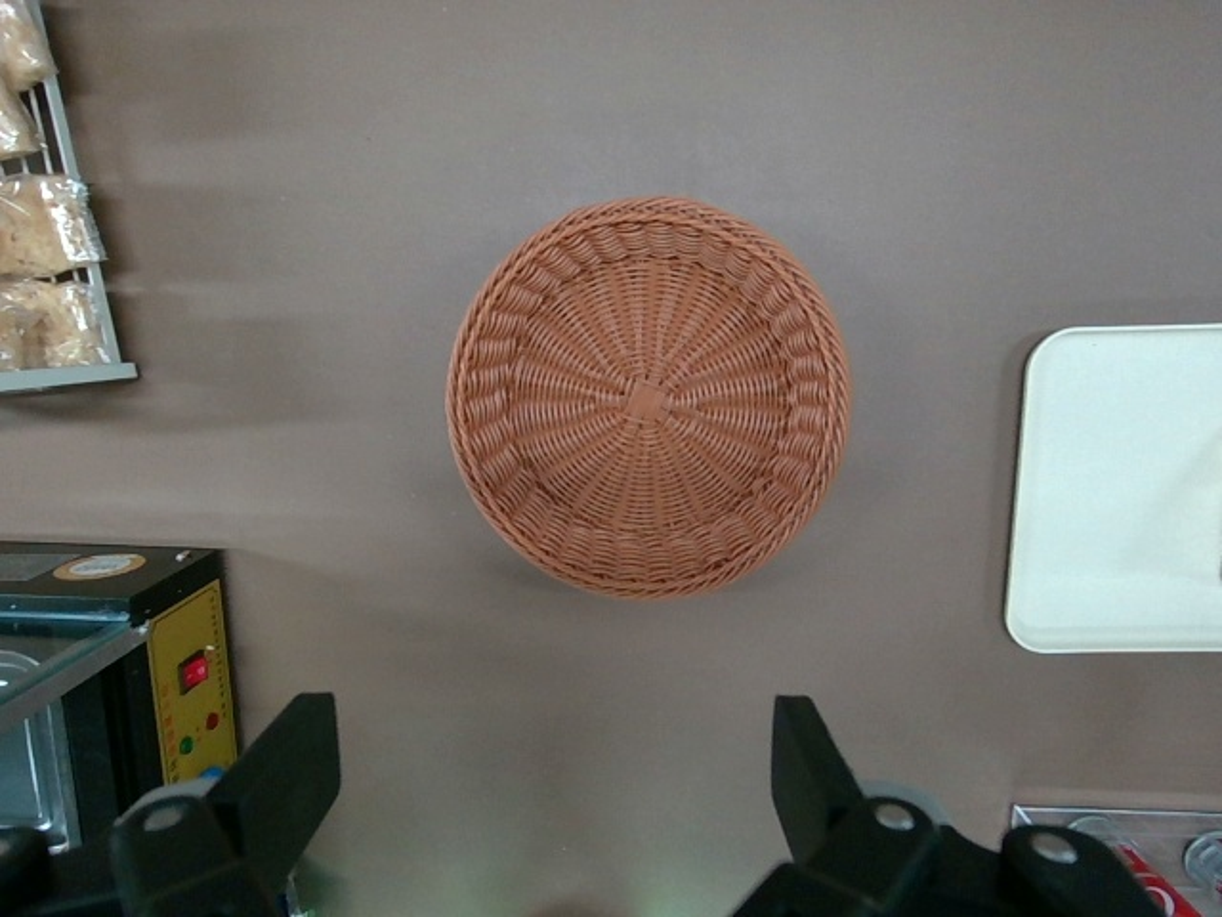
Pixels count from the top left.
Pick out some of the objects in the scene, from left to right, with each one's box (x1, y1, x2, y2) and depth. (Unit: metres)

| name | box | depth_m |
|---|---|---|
| clear plastic food bag | [0, 174, 105, 277] | 0.550 |
| clear plastic food bag | [0, 281, 111, 369] | 0.569 |
| gray metal rack | [0, 0, 137, 394] | 0.554 |
| clear plastic food bag | [0, 308, 25, 371] | 0.556 |
| round wicker basket | [447, 199, 850, 598] | 0.577 |
| white rectangular tray | [1006, 325, 1222, 653] | 0.590 |
| clear plastic container | [1010, 804, 1222, 917] | 0.644 |

